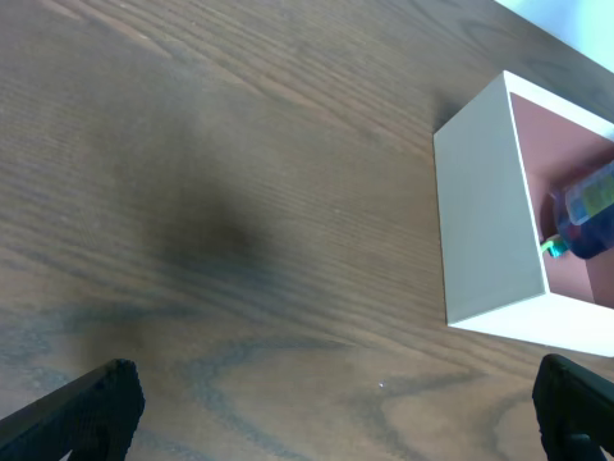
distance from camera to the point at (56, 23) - 289 mm
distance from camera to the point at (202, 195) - 280 mm
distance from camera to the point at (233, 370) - 244 mm
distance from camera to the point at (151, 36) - 316 mm
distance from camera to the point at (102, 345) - 224 mm
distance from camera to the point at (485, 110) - 336 mm
